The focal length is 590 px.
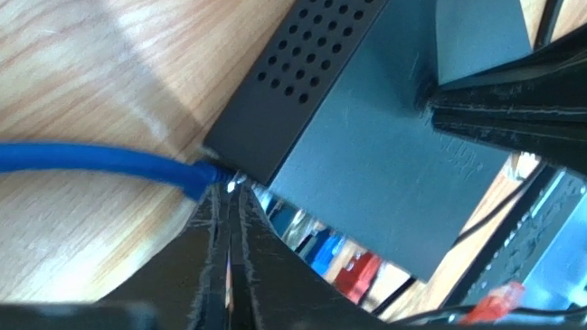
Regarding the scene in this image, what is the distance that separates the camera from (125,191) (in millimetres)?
143

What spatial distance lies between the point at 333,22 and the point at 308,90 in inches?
0.77

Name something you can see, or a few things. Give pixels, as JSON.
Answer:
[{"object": "blue plug", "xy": [200, 175]}]

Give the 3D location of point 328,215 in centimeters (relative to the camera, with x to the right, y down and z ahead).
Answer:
(1.0, 1.4, 17.3)

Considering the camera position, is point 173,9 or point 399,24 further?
point 399,24

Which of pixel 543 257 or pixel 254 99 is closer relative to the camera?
pixel 254 99

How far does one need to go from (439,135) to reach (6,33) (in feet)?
0.476

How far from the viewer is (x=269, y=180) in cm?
14.3

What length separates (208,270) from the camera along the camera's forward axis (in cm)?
9.0

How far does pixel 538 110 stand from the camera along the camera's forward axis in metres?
0.152

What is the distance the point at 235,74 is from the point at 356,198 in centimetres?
5.5

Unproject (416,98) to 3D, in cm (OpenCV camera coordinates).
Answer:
(3.7, -2.0, 18.1)

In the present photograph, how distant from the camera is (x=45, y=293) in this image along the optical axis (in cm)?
13.9

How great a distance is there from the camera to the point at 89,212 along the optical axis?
0.451 ft

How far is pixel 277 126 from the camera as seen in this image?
146 mm

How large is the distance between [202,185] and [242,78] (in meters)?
0.031

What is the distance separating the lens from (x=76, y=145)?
124 millimetres

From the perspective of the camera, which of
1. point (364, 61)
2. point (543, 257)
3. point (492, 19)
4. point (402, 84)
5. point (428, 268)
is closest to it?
point (364, 61)
